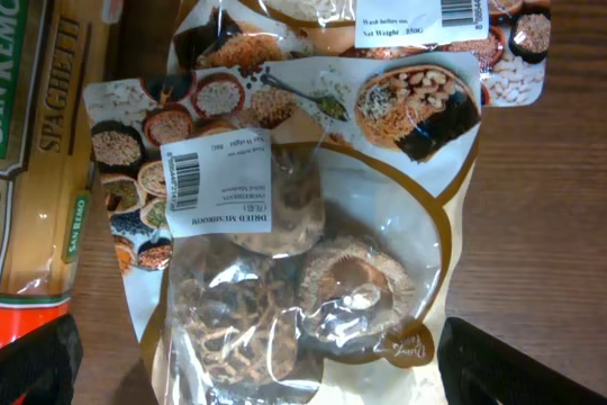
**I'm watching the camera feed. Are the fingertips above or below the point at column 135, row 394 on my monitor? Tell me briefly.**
The fingertips appear above the point at column 135, row 394 in the photo.

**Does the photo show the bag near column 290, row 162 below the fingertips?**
No.

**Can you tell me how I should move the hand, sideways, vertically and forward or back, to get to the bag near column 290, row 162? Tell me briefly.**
The move is 1.1 cm to the right, 2.7 cm up and 6.1 cm forward.

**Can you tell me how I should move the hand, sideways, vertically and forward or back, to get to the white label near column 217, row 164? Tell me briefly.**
The move is 1.7 cm to the left, 2.4 cm up and 6.6 cm forward.

